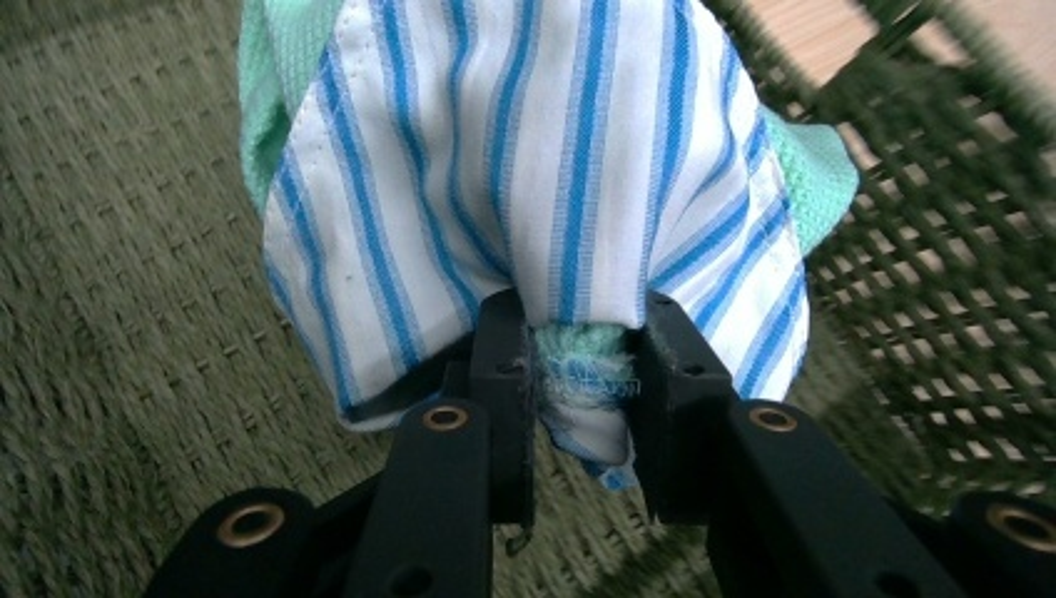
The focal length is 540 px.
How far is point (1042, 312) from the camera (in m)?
0.156
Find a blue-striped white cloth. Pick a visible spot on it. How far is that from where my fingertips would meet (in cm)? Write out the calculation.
Where the fingertips would meet: pixel (574, 335), depth ≈ 11.4 cm
Blue-striped white cloth: pixel (529, 153), depth ≈ 8.5 cm
Ahead = object depth − fingertip depth = 8.5 − 11.4 = -2.9 cm
Right of the fingertips ≈ -0.9 cm
Down from the fingertips ≈ -3.0 cm
Total distance = √(ahead² + right² + down²) = √((-2.9)² + (-0.9)² + (-3.0)²) = 4.3 cm
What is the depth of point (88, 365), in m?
0.190
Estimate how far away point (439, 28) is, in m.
0.093
